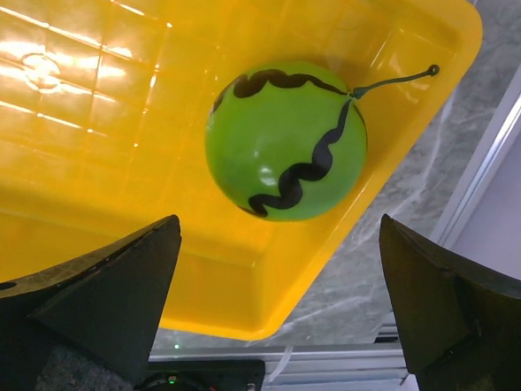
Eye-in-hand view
(1) what's the forward distance to the yellow tray near x=118, y=59 from the fingertips along the gripper's axis
Solution: 90 millimetres
(2) is the yellow tray near x=118, y=59 left of the jaws
Solution: yes
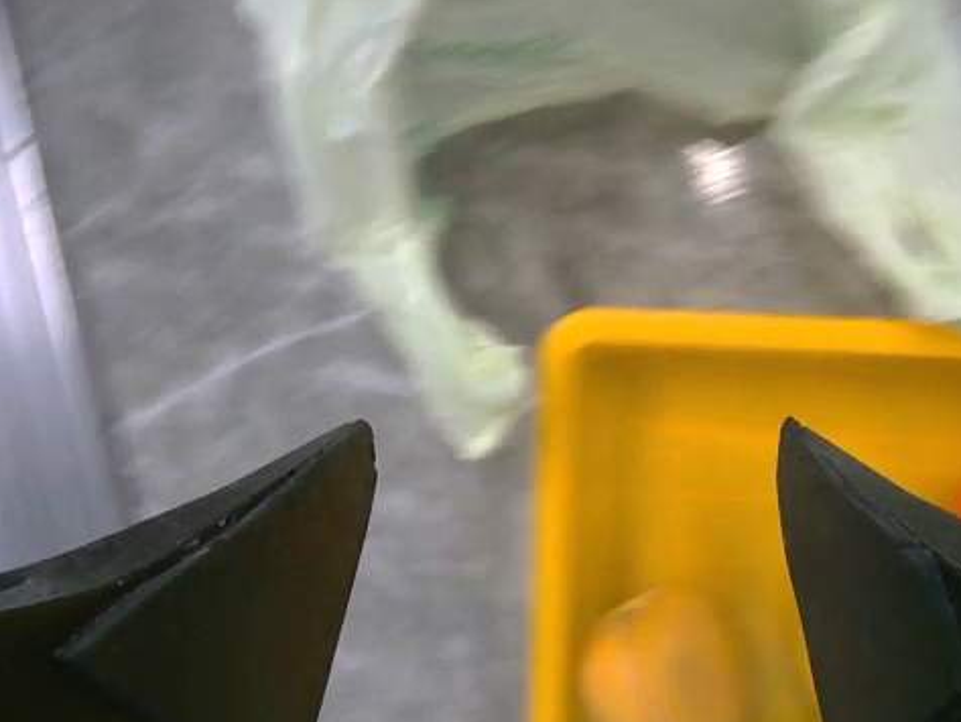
(3) what's the forward distance to the yellow-orange fruit near x=661, y=664 from the fingertips along the gripper's axis
Solution: 14 millimetres
(4) is the yellow-orange fruit near x=661, y=664 left of the jaws
Solution: no
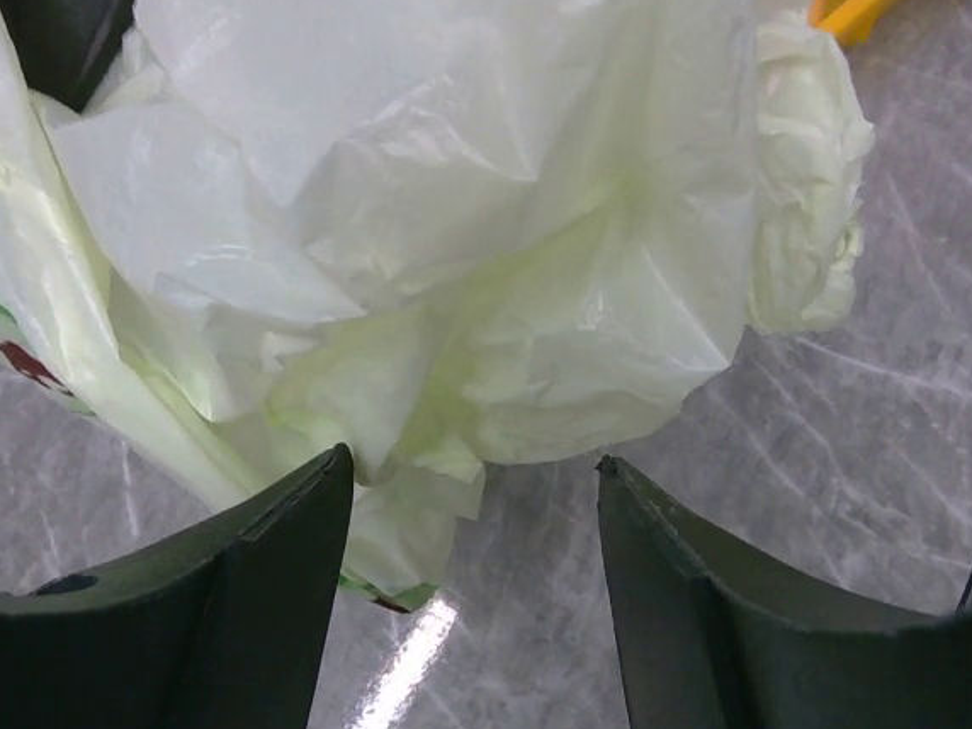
(5) what's the forward distance to the yellow tray near x=848, y=4 from the fingertips along the gripper's axis
Solution: 309 millimetres
(6) is the yellow tray near x=848, y=4 left of the jaws
Solution: no
